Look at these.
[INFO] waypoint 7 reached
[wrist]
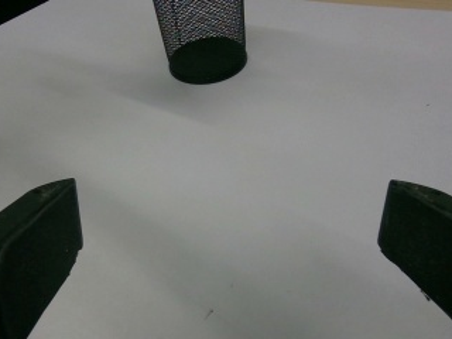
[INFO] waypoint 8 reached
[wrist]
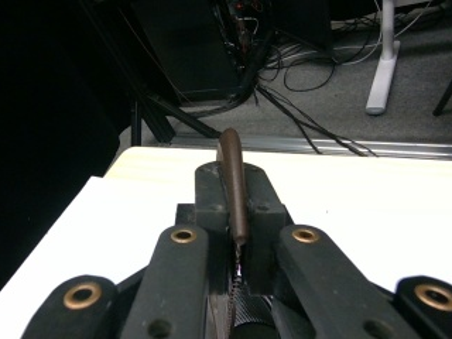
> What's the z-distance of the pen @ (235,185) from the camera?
8.8 centimeters
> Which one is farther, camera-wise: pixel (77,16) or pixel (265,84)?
Pixel (265,84)
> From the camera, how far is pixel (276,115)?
151.8 centimeters
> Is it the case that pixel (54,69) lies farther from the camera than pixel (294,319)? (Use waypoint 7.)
Yes
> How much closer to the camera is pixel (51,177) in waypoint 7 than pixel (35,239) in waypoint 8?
91.7 centimeters
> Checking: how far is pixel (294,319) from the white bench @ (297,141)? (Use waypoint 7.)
12.8 centimeters
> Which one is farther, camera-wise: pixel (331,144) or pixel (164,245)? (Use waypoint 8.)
Pixel (331,144)
